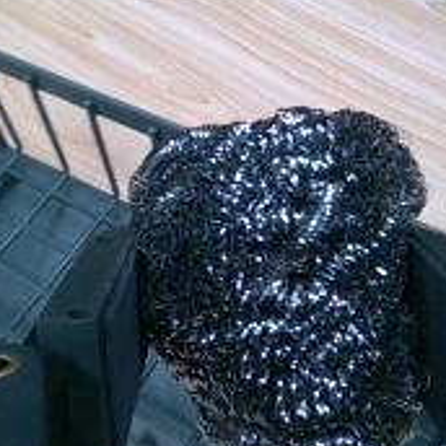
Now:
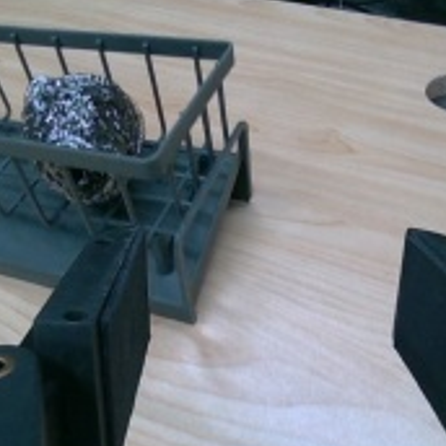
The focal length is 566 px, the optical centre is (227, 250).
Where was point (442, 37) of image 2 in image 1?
out of view
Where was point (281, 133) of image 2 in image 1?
out of view
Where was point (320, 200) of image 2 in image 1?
out of view
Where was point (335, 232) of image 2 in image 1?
out of view
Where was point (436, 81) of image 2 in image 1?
out of view
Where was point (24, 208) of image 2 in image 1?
hidden
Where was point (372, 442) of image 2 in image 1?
out of view
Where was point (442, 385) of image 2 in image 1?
on the gripper
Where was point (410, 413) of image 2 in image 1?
out of view
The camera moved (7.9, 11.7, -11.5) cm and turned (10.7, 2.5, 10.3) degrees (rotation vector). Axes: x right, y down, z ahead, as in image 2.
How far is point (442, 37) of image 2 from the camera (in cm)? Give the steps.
Match in image 1: out of view, so can't triangulate
Depth by eye ≈ 43.8 cm
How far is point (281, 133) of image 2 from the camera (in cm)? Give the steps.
Match in image 1: out of view, so can't triangulate
Depth by eye ≈ 38.0 cm
